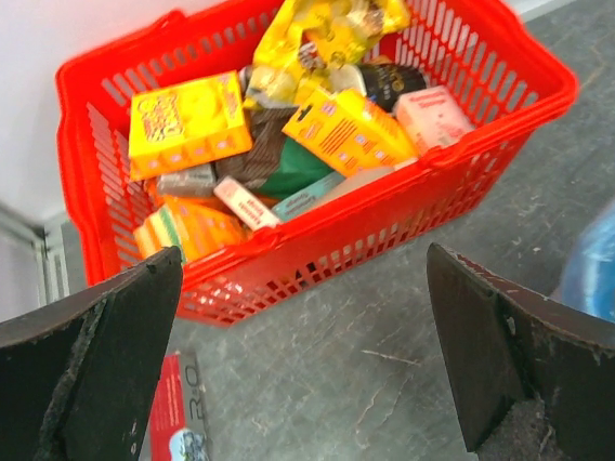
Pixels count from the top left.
- How far ahead of the fingertips, along the approach axis, is the basket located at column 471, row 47, in centimetres?
- 35.0 centimetres
- How far left or right of the fingertips is the basket, in centimetres?
- 18.3 centimetres right
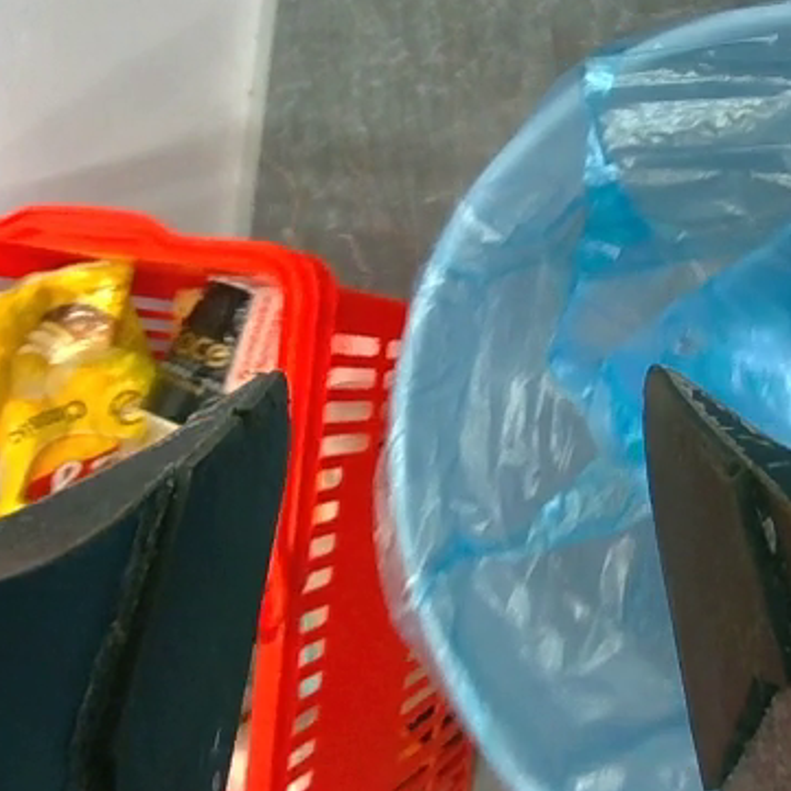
- How far ahead of the fingertips, along the approach axis, is the basket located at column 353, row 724, in centimetres?
- 2.5 centimetres
- How far left or right of the fingertips is the basket, in centimetres?
- 5.8 centimetres left
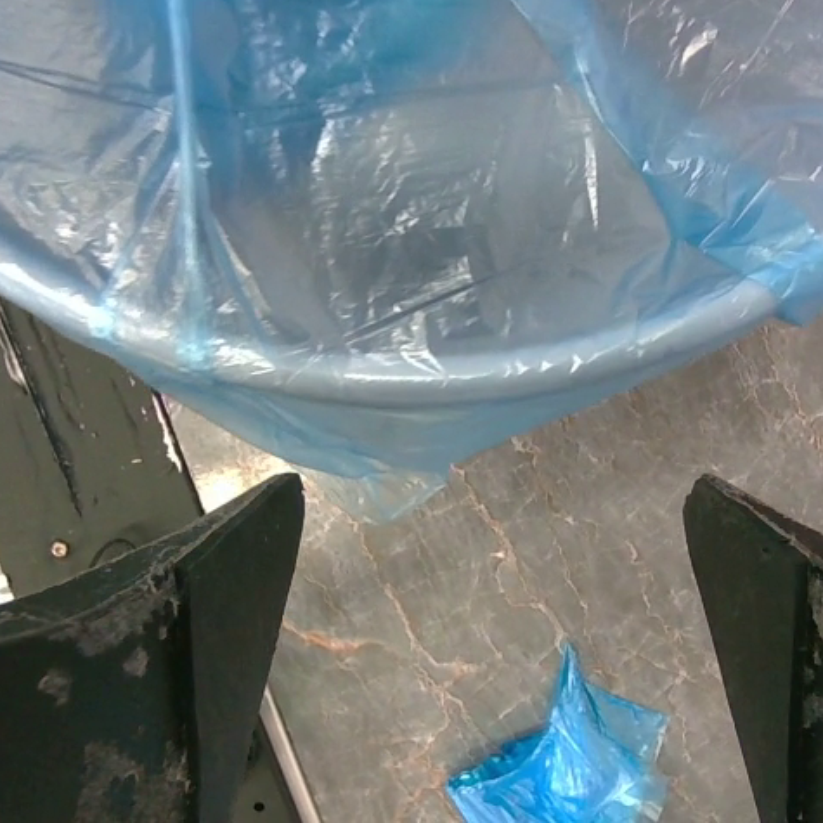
- How far left or right of the fingertips is the blue trash bag located at column 586, row 770, in centimetres?
- 5.2 centimetres right
